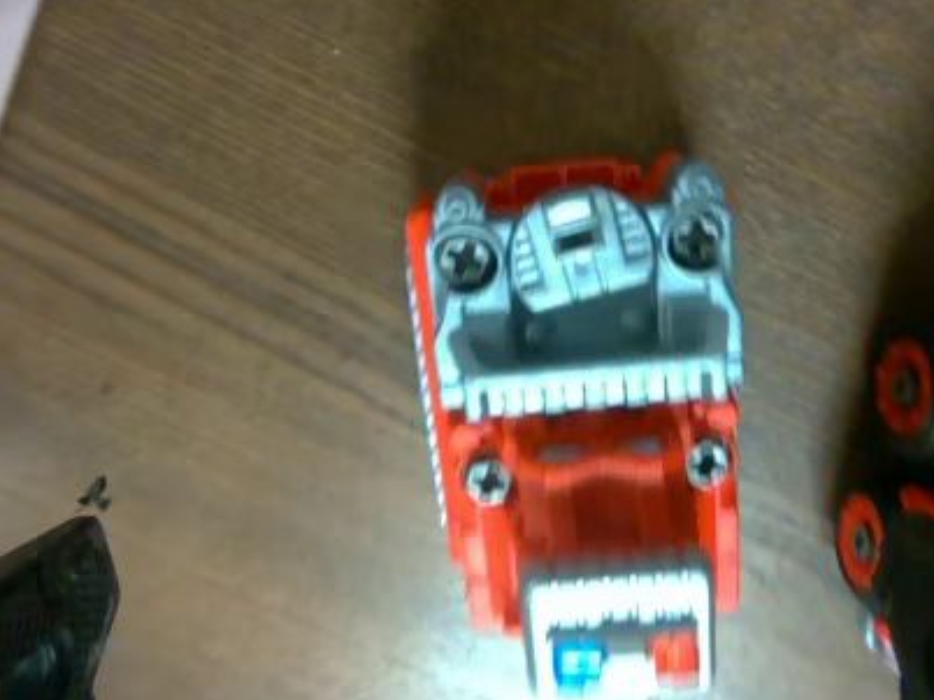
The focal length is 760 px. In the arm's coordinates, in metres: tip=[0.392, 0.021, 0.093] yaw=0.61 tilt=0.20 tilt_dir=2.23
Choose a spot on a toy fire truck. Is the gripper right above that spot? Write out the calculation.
Toy fire truck: at (572, 296)
Going straight down, the gripper lands at: (479, 424)
Offset right in the picture ≈ 0.016 m
Offset up in the picture ≈ 0.023 m
Picture right, in the arm's axes = (cos(yaw), sin(yaw)) = (cos(0.61), sin(0.61)) = (0.820, 0.573)
Picture up, in the arm's axes = (-sin(yaw), cos(yaw)) = (-0.573, 0.820)
Move = offset right * picture right + offset up * picture up = 0.016 * (0.820, 0.573) + 0.023 * (-0.573, 0.820) = (0.000, 0.028) m
Goal = tip + move = (0.392, 0.021) + (0.000, 0.028) = (0.392, 0.049) m
Distance to move = sqrt(0.000^2 + 0.028^2) = 0.028 m
Lined up (within 0.02 m)? 0.028 >= 0.02, so no
